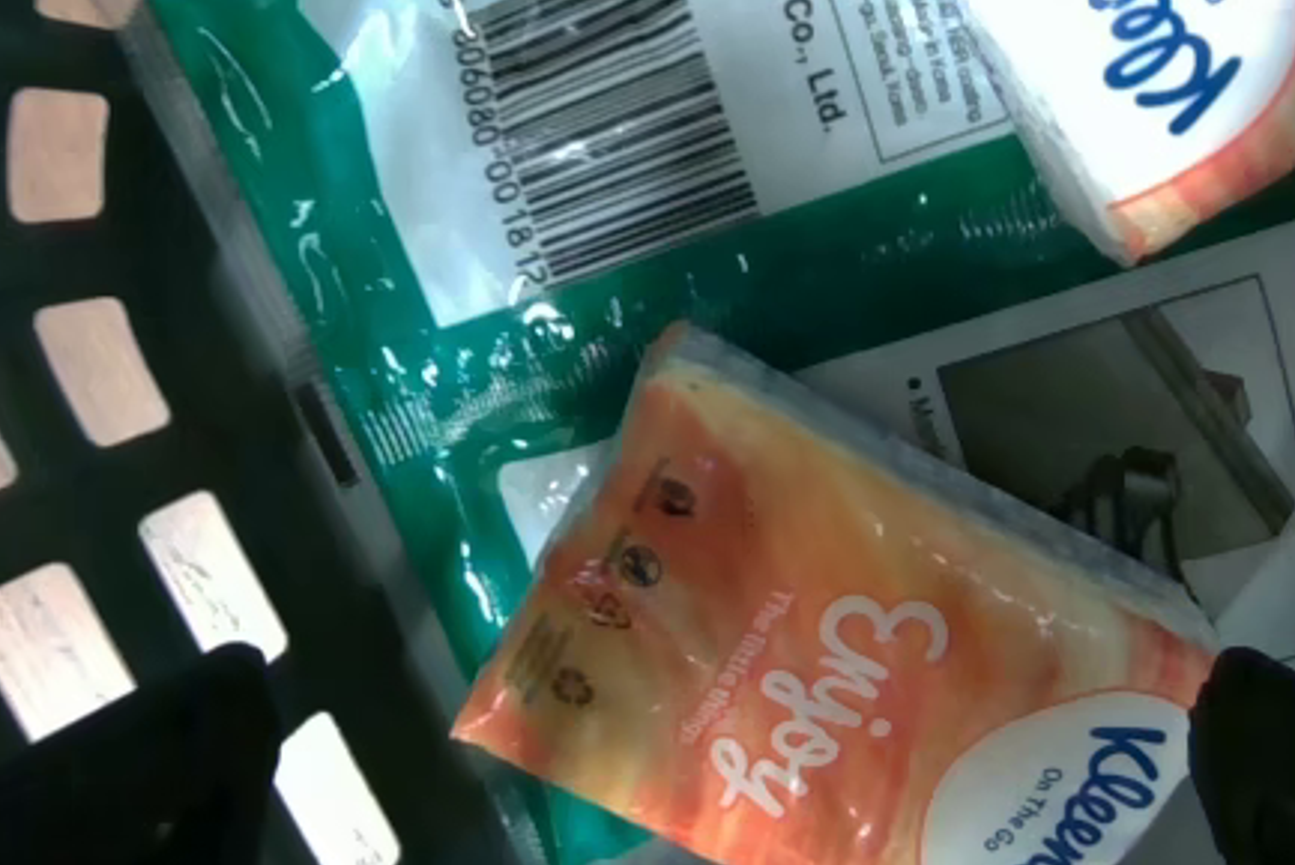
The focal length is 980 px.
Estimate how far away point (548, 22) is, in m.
0.12
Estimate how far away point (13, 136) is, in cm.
11.4
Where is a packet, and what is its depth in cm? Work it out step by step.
Pixel: (853, 674)
Opposite edges: (567, 527), (1140, 832)
Apparent size = sqrt((1140 - 567)**2 + (832 - 527)**2) = 649 px
True size ~ 7.1 cm
Depth = focal length * true size / apparent size = 980 * 7.1 / 649 = 10.7 cm
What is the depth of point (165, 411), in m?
0.13
